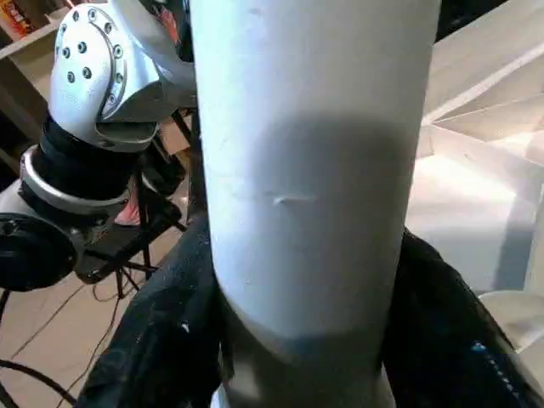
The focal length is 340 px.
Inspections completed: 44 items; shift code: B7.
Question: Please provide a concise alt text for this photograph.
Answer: A white cylindrical object is positioned between dark gripper fingers, with a robot arm at the left and white containers at the right.

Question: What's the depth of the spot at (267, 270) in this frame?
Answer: 6.3 centimetres

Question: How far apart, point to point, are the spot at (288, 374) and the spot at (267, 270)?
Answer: 2.7 centimetres

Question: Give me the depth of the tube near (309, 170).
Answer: 5.5 centimetres

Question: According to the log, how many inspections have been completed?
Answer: 44 items

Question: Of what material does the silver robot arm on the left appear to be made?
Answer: The silver robot arm appears to be made of metal.

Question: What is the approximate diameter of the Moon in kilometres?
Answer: Approximately 3,474 kilometres

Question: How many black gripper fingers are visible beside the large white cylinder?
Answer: Two gripper fingers

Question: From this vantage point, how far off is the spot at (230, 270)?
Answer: 6.8 centimetres

